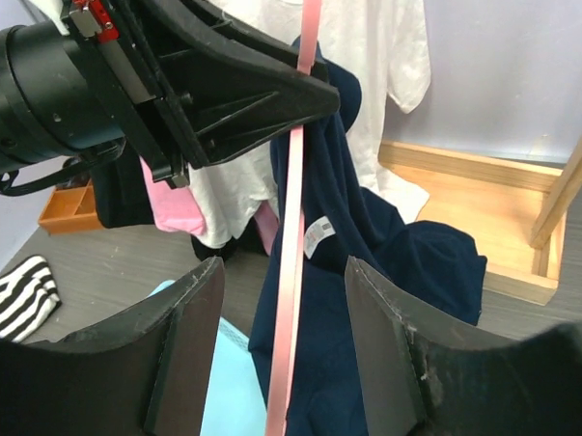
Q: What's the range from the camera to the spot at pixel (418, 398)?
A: approx. 65 mm
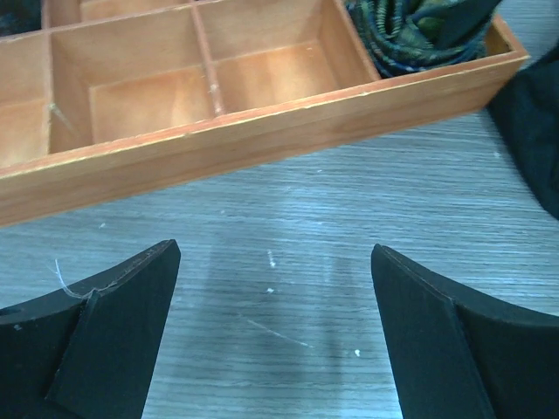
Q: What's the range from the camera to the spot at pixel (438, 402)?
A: approx. 88 mm
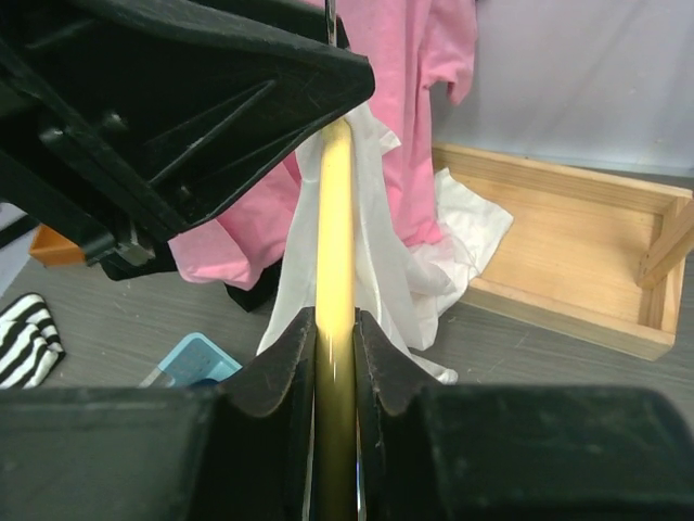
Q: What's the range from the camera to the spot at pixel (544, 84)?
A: approx. 613 mm
